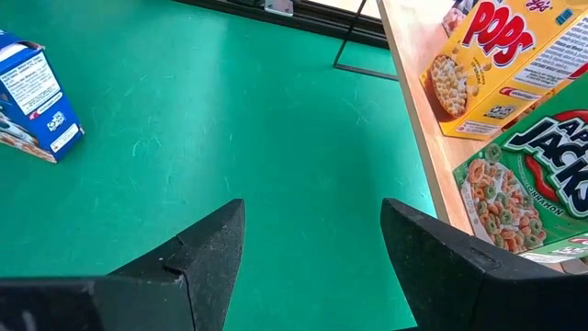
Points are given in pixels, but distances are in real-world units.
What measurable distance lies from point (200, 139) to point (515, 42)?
31.2 centimetres

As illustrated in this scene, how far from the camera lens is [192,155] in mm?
349

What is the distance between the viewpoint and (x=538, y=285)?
47mm

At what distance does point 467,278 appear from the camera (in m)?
0.06

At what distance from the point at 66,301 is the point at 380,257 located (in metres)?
0.34

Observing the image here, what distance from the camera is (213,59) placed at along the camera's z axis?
0.44 m

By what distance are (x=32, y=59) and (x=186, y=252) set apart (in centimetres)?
26.0

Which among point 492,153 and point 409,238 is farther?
point 492,153

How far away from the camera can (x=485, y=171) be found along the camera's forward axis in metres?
0.20

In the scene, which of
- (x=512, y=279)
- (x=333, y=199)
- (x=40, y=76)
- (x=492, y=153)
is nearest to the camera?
(x=512, y=279)

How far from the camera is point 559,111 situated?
15.8cm

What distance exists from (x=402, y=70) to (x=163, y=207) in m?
0.28

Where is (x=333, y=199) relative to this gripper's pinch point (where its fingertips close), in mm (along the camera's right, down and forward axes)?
(38, 23, 258)

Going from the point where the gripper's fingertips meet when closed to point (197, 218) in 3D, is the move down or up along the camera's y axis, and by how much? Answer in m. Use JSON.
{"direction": "down", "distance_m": 0.037}

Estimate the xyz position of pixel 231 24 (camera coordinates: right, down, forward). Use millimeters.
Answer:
(-103, -234, 498)

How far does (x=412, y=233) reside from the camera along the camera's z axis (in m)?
0.09

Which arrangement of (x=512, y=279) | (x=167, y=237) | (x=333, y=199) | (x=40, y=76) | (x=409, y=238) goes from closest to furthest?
(x=512, y=279) → (x=409, y=238) → (x=40, y=76) → (x=167, y=237) → (x=333, y=199)

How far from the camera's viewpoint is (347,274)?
0.32m

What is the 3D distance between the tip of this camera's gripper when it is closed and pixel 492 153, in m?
0.15

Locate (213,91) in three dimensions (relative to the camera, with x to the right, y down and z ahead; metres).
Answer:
(-0.108, -0.100, 0.409)

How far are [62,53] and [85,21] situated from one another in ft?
0.23

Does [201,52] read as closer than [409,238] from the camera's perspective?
No

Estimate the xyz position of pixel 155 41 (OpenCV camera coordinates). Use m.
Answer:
(-0.198, -0.178, 0.430)

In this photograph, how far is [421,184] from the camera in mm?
416

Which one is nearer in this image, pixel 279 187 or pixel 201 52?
pixel 279 187

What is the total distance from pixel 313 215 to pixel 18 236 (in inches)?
11.01

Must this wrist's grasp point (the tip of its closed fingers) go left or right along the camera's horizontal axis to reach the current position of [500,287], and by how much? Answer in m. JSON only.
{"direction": "right", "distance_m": 0.028}
